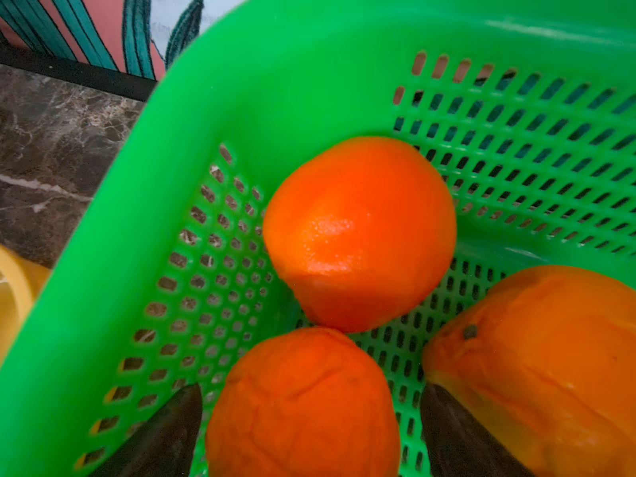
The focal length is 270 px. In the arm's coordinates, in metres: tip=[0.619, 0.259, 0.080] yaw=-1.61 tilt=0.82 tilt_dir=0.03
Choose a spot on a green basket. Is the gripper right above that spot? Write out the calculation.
Green basket: at (95, 288)
Where the gripper would land: (310, 397)
Error right in the image ≈ -0.050 m
Error up in the image ≈ 0.027 m
Image right, in the arm's axes = (cos(yaw), sin(yaw)) = (cos(-1.61), sin(-1.61)) = (-0.039, -0.999)
Image up, in the arm's axes = (-sin(yaw), cos(yaw)) = (0.999, -0.039)
Move = error right × image right + error up × image up = -0.050 × (-0.039, -0.999) + 0.027 × (0.999, -0.039) = (0.029, 0.049) m
Target = tip + move = (0.619, 0.259) + (0.029, 0.049) = (0.648, 0.308) m
Distance to move = √(0.029² + 0.049²) = 0.057 m
Lined up (within 0.02 m)? 0.057 ≥ 0.02, so no
